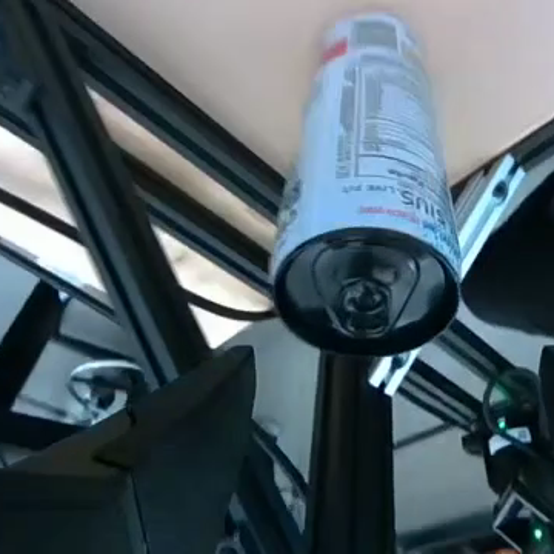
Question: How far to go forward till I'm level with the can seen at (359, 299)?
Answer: I'd say 1.2 inches.

